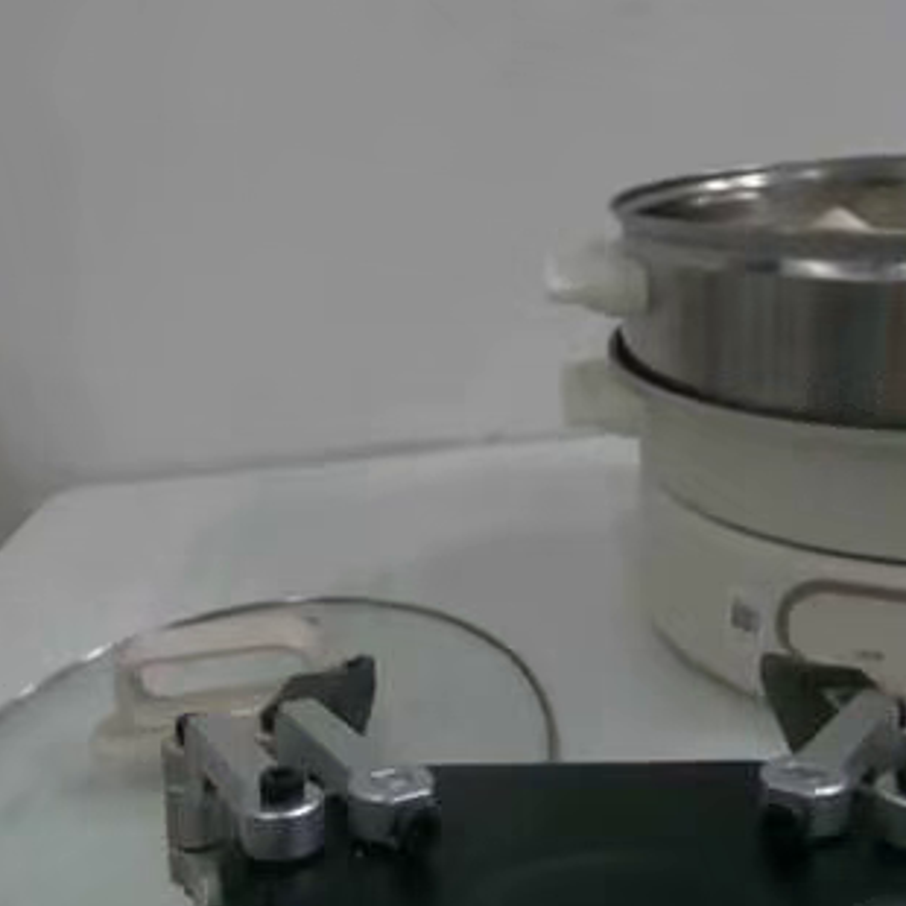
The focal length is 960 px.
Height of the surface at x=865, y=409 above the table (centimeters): 15.5
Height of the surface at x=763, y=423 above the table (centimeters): 14.6
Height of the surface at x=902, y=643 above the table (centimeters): 5.8
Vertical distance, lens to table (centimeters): 27.9
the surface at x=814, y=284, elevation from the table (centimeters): 20.1
